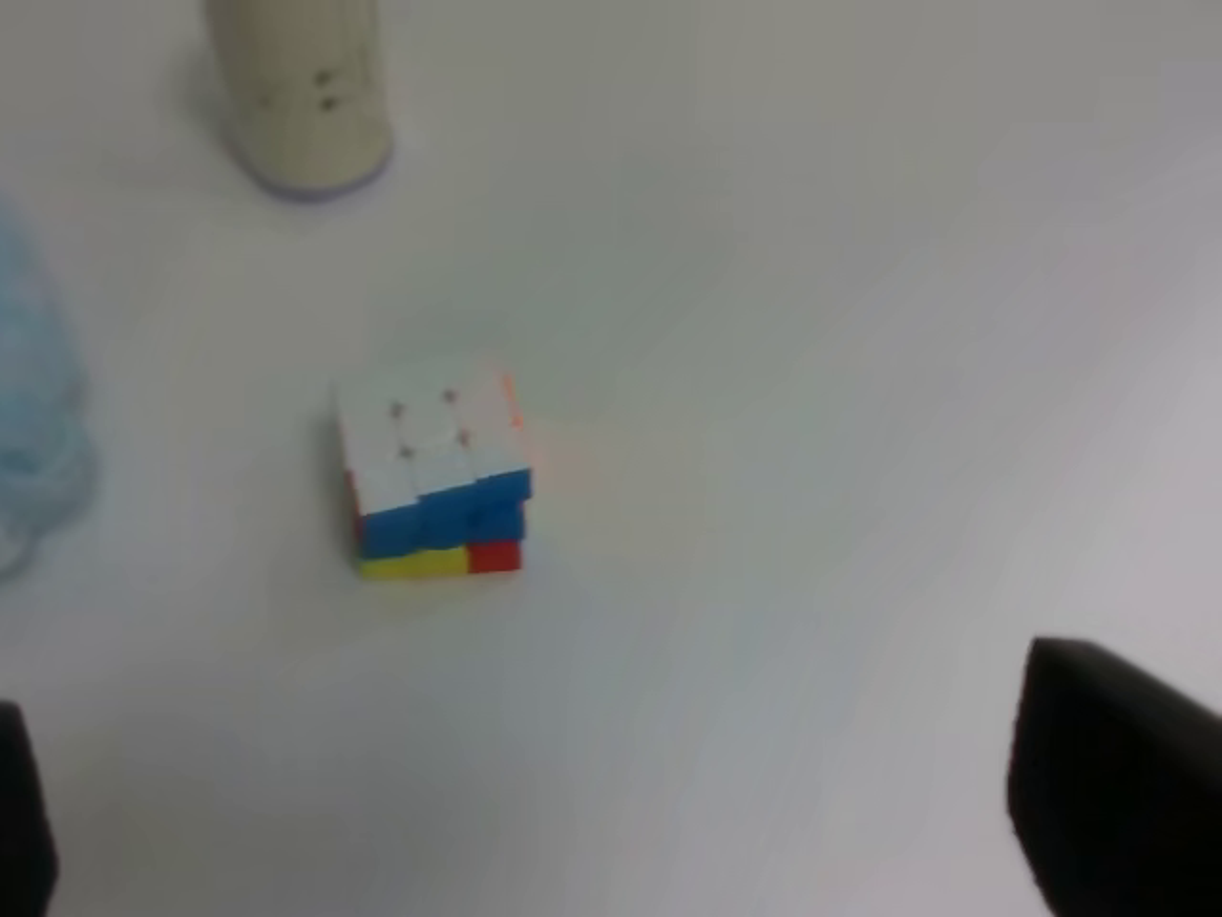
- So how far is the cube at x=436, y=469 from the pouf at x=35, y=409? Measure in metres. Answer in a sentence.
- Going straight from the cube to the pouf covers 0.155 m.
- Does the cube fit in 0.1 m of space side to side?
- Yes.
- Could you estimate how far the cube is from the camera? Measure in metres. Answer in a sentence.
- The cube sits 0.407 m from the camera.
